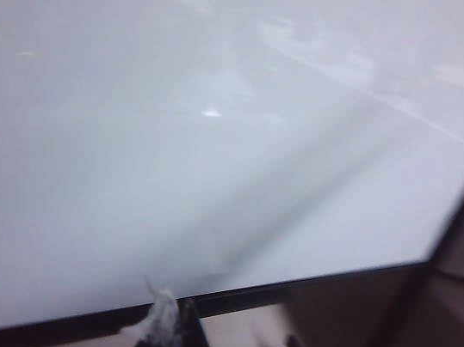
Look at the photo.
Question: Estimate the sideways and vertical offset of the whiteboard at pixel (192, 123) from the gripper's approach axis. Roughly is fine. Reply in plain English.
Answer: The gripper should go 2 cm to the left and 10 cm down.

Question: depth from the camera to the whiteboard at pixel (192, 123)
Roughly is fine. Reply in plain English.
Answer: 44 cm, roughly.

